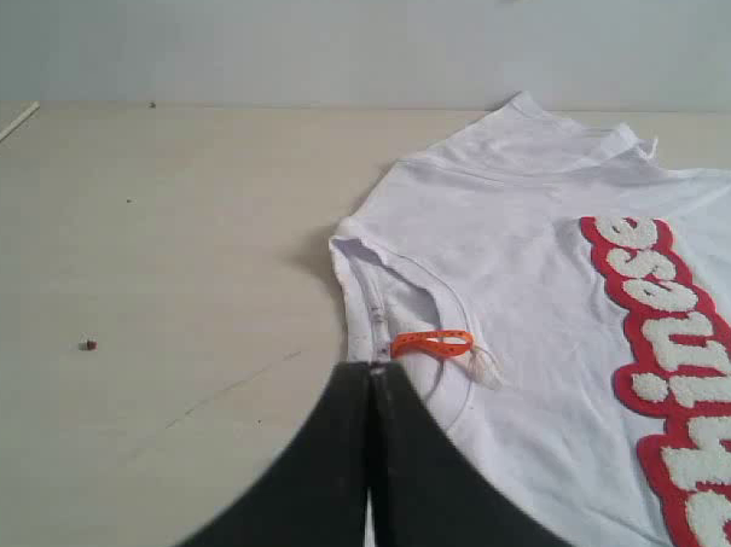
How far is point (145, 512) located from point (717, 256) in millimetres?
383

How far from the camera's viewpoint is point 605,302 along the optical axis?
0.380 metres

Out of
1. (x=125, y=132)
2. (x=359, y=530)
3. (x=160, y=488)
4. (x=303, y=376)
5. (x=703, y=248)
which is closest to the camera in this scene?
(x=359, y=530)

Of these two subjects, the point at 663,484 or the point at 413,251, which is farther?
the point at 413,251

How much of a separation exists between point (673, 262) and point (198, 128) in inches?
17.92

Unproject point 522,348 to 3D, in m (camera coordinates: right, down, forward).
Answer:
(0.097, 0.046, 0.370)

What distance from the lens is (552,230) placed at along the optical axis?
460mm

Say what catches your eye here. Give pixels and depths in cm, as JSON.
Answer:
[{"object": "orange tag", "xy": [431, 344], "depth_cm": 35.9}]

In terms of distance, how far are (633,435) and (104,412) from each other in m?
0.282

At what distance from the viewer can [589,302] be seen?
0.386m

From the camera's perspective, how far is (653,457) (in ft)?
1.015

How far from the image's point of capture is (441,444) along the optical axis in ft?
0.283

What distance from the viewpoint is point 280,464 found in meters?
0.081

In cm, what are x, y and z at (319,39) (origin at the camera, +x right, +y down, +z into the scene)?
(-4.7, -24.1, 60.5)

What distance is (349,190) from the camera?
1.705 feet

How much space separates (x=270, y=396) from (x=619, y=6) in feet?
1.705

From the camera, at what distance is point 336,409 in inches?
3.75

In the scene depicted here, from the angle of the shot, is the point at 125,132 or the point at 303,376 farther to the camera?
the point at 125,132
